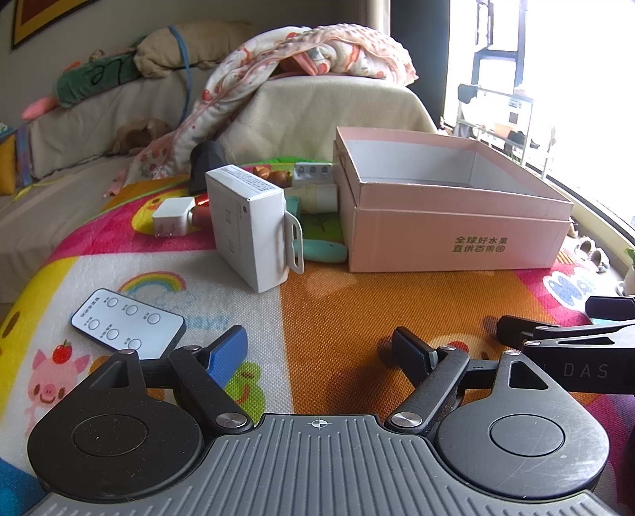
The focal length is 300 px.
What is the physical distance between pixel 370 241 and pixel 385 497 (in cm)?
17.0

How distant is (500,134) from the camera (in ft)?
6.137

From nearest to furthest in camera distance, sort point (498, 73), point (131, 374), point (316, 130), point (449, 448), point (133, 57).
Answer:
1. point (449, 448)
2. point (131, 374)
3. point (316, 130)
4. point (133, 57)
5. point (498, 73)

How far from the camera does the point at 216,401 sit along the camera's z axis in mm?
66

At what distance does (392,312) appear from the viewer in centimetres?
18.3

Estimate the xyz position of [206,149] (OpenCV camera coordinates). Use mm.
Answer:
(-140, -142, 337)

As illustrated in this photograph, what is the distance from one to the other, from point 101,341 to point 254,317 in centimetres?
10.2

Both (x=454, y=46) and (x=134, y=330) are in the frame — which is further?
(x=454, y=46)

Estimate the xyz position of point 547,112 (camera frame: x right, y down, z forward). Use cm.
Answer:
(164.3, -106.8, 144.0)

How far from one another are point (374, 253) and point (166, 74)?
104.3 centimetres

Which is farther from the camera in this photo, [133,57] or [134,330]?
[133,57]

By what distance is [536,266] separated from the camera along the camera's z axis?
217 mm

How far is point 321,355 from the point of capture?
6.16 inches

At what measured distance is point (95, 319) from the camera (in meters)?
0.154

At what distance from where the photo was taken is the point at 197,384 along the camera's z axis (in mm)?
72

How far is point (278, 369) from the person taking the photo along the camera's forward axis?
5.84 inches

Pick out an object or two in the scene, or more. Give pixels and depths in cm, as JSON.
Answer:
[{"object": "open pink cardboard box", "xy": [453, 238], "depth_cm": 19.8}, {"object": "colourful play mat", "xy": [326, 318], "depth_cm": 18.0}, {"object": "white remote control", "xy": [127, 324], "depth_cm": 15.5}, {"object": "white plug adapter", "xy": [175, 216], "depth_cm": 24.3}, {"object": "patterned blanket", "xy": [318, 48], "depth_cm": 38.4}, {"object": "beige sofa", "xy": [318, 107], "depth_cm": 40.4}]

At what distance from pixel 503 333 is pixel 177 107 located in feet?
3.630
